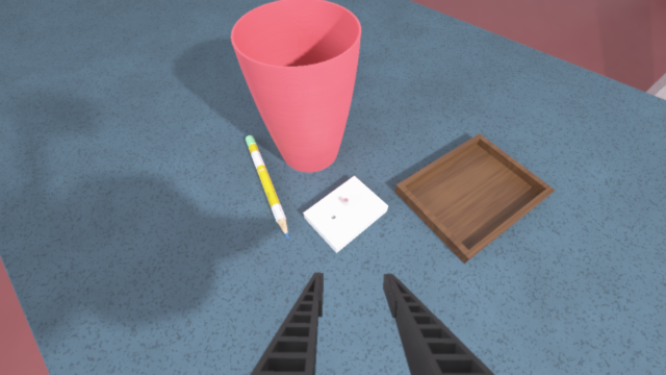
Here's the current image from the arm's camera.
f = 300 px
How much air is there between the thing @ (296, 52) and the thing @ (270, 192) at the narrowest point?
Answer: 0.8 in
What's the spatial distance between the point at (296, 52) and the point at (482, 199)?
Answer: 9.2 in
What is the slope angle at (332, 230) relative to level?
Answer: 0°
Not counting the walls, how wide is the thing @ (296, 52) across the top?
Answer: 3.7 in
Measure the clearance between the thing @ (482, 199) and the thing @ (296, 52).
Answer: 2.8 in
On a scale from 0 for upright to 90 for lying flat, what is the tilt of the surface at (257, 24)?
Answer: 2°
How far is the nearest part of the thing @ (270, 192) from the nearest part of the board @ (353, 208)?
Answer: 0.7 in
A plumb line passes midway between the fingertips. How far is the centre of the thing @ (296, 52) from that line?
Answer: 7.1 in
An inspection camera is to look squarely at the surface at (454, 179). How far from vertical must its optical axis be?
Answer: 0°
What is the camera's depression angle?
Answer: 56°
